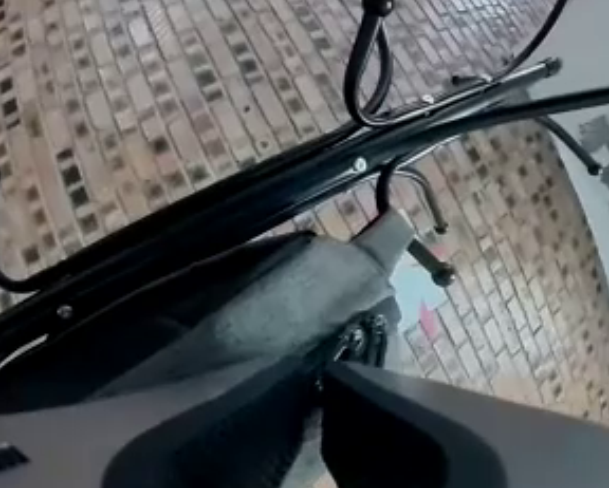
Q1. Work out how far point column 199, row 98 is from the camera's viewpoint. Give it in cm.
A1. 75.9 centimetres

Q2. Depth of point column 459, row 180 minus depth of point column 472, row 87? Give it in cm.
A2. 62.2 centimetres

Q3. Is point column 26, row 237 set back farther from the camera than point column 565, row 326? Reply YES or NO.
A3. NO

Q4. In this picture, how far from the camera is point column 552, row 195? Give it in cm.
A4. 100.6 centimetres

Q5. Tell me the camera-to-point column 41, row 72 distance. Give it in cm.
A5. 67.1 centimetres

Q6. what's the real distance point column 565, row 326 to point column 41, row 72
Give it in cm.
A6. 191.9 centimetres

